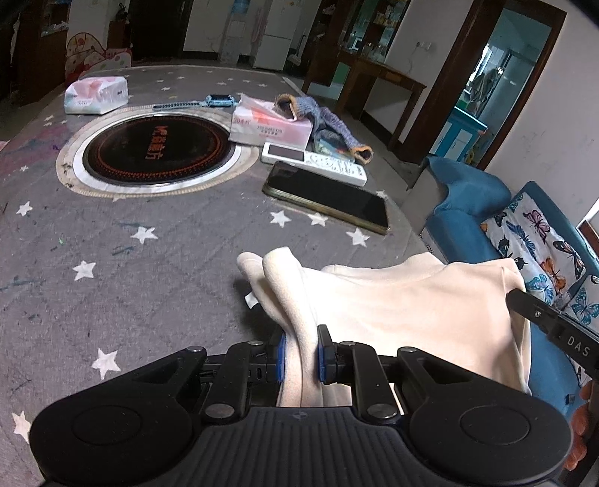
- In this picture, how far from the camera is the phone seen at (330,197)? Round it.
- 34 centimeters
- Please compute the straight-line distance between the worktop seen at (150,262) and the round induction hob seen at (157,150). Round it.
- 21 centimeters
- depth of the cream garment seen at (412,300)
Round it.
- 20 centimeters
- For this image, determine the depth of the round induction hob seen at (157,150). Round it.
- 33 centimeters
